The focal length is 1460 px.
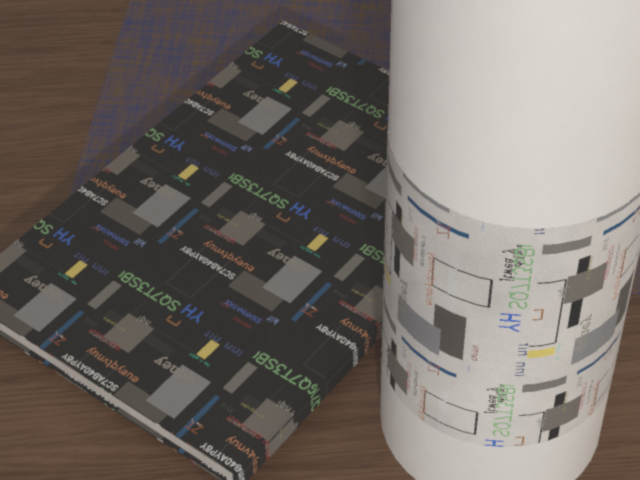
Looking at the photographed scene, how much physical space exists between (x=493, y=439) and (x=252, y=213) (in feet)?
0.57

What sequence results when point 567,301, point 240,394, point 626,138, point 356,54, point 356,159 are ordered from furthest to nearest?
1. point 356,54
2. point 356,159
3. point 240,394
4. point 567,301
5. point 626,138

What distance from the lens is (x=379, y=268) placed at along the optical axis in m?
0.62

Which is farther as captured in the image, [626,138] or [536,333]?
[536,333]

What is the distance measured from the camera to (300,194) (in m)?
0.66

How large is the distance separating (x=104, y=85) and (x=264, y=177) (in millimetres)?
113

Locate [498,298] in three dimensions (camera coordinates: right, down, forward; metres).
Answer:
(0.057, 0.019, 0.470)

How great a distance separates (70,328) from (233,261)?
75 millimetres

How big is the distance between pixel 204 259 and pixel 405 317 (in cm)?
14.6

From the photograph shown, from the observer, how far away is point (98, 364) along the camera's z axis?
592 millimetres

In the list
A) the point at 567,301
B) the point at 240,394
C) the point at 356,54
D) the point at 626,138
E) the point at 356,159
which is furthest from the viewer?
the point at 356,54

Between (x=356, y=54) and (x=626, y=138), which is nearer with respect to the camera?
(x=626, y=138)

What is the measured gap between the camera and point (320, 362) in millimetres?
591

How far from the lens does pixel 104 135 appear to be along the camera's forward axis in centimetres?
70.1

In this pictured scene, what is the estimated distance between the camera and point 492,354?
0.49 meters

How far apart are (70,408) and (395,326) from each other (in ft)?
0.50

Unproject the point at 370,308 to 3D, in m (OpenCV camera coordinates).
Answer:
(0.021, 0.029, 0.610)

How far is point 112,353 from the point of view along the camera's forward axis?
1.954 ft

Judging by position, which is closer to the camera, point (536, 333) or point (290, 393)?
point (536, 333)

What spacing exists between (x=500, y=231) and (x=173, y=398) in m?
0.18

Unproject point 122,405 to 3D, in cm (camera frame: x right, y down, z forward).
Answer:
(-7.9, 6.6, 58.7)

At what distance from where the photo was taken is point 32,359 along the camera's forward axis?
2.003 feet

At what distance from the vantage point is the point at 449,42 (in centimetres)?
40.6
